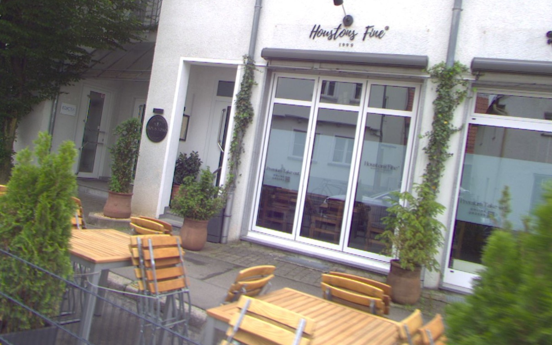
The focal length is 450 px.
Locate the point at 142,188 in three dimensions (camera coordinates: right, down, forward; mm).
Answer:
(-2445, 285, 8128)

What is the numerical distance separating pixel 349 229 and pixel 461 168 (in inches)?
70.7

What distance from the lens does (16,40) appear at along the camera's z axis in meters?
8.04

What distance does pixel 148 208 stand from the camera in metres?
8.06

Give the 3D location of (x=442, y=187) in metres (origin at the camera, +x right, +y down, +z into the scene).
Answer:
(2.27, 0.20, 6.36)

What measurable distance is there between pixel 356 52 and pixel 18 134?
8.06 meters

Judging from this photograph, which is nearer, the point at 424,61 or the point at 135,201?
the point at 424,61

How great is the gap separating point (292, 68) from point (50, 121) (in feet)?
20.2

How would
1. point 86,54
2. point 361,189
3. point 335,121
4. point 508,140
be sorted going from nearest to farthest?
point 361,189
point 86,54
point 508,140
point 335,121

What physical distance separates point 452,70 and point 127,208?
5368 mm

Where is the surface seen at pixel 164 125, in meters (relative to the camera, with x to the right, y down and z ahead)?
(-1.99, -0.80, 7.90)

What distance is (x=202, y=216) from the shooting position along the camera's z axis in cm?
644

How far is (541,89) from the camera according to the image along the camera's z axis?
6.13 metres

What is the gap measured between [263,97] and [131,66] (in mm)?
3644

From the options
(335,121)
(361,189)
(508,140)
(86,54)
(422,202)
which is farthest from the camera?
(335,121)

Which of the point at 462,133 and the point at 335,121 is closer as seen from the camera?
the point at 462,133

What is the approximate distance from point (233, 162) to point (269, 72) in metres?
1.55

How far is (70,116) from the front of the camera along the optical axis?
1038 cm

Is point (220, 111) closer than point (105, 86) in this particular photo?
Yes

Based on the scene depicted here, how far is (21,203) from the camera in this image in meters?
8.12

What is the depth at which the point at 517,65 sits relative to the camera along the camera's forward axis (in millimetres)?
5817

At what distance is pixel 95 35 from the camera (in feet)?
26.7

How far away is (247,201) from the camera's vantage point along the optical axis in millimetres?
7317
